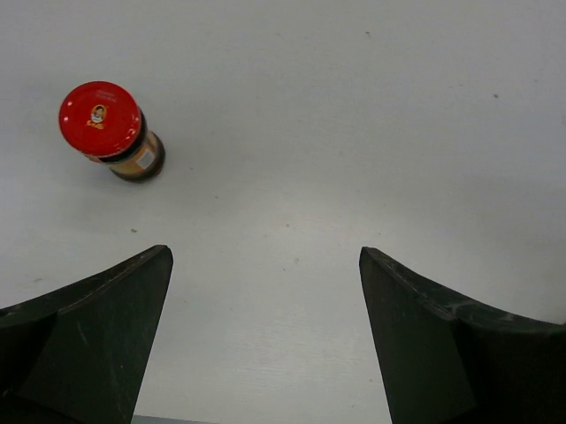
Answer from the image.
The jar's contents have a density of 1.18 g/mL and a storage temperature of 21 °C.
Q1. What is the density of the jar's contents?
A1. The density of the jar's contents is 1.18 g/mL.

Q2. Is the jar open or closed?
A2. Closed

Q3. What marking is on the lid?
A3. The lid has a small, round yellowish emblem on it.

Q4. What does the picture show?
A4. A jar with a red lid stands on a plain pale surface, with two dark gripper fingers reaching in from the bottom of the view.

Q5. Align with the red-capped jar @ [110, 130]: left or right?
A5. left

